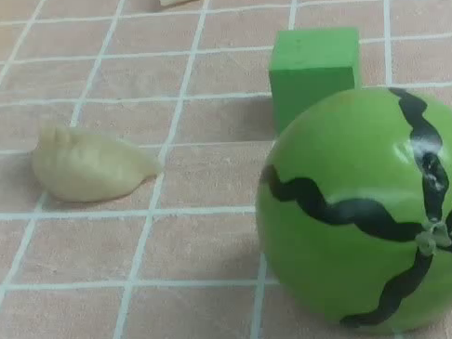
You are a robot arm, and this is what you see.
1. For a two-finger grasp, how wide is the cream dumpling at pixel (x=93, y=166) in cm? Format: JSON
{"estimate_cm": 2.9}
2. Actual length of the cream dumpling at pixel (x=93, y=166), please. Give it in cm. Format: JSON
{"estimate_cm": 4.9}
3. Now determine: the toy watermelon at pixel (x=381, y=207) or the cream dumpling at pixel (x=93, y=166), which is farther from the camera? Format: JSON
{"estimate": "cream dumpling"}
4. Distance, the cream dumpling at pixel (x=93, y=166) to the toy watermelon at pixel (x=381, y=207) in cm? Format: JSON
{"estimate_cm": 15.3}
